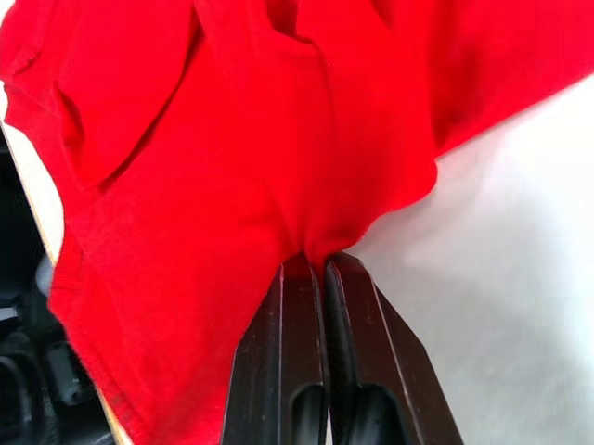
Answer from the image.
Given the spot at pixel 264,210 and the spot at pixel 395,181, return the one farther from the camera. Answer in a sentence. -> The farther one is the spot at pixel 264,210.
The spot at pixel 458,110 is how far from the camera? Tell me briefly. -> Looks like 8.5 centimeters.
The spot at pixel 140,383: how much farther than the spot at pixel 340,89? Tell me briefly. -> 4.0 centimeters more distance.
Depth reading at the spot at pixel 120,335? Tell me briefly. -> Looks like 13.5 centimeters.
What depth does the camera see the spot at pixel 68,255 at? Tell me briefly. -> Close to 15.1 centimeters.
